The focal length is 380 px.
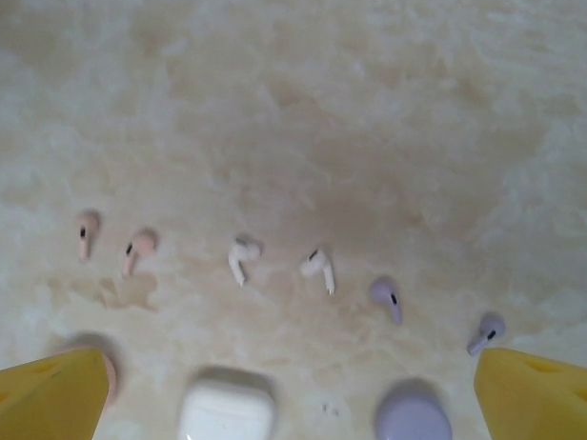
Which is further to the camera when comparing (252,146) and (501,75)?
(501,75)

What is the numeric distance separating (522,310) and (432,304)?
7.1 centimetres

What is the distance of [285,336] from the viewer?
0.26 m

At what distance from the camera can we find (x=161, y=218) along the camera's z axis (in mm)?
278

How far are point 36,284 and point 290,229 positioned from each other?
0.603 ft

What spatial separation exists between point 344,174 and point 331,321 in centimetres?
11.4

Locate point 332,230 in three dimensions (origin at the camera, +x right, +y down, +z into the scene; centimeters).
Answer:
(2.9, 0.8, 28.6)

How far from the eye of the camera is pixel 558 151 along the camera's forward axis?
0.32 meters

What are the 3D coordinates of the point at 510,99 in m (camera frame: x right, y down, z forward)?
(0.191, -0.106, 0.330)

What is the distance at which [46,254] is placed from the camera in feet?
0.87

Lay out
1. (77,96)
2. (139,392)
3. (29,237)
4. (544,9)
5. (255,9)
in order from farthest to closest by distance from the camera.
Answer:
(544,9)
(255,9)
(77,96)
(29,237)
(139,392)

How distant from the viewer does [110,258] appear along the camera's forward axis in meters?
0.27

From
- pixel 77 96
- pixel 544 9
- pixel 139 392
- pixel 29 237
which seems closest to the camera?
pixel 139 392

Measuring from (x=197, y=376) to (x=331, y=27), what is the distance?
0.31 meters

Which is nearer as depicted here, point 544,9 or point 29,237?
point 29,237

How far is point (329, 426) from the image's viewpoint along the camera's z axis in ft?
0.81

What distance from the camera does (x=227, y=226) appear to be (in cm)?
28.0

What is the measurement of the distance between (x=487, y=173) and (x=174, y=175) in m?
0.25

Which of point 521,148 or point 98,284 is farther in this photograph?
point 521,148

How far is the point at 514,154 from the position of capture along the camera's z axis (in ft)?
1.04

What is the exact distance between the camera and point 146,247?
0.877 feet

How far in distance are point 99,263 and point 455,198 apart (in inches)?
10.82

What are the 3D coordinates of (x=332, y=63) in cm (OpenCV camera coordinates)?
(3.3, -13.6, 32.6)
